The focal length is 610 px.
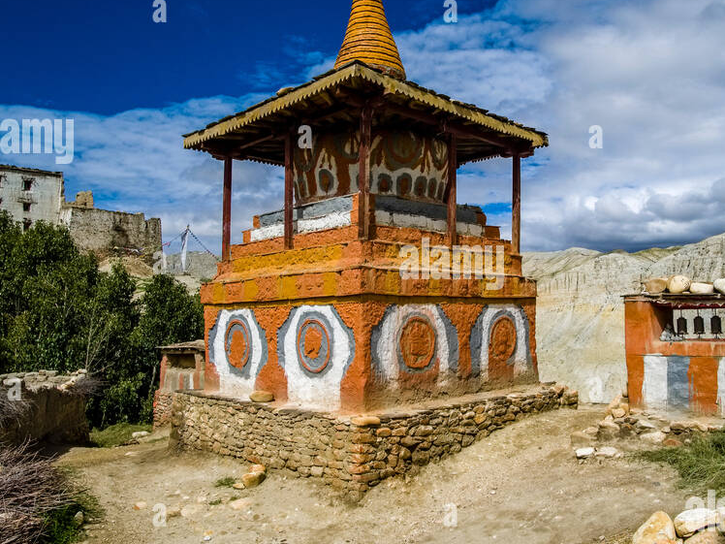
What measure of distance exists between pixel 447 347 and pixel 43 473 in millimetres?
6919

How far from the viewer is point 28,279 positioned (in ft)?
82.1

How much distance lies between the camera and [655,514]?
569cm

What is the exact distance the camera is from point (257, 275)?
44.0ft

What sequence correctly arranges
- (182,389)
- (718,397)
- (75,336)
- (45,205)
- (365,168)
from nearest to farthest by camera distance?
(718,397), (365,168), (182,389), (75,336), (45,205)

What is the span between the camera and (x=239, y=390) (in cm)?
1368

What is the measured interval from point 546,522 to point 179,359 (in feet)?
45.6

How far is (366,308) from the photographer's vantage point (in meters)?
10.7

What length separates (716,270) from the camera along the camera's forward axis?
38387 mm

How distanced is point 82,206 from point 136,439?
39.6m

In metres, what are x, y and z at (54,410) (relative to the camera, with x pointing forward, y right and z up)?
(14.51, -6.71, -3.12)

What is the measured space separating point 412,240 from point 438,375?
8.94 feet

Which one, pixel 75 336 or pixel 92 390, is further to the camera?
pixel 75 336

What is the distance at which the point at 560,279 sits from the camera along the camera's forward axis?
42661 millimetres

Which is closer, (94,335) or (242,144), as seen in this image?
(242,144)

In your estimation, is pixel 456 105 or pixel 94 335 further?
pixel 94 335

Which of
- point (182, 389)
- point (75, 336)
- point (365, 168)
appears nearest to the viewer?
point (365, 168)

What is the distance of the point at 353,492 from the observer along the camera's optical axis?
9630 mm

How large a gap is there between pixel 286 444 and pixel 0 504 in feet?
13.9

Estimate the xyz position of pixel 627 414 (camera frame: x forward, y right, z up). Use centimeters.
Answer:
(978, 454, -244)

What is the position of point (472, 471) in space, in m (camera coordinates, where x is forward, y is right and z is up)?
(10.05, 1.88, -3.41)

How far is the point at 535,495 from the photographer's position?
8.39m

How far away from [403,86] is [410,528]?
24.9 ft
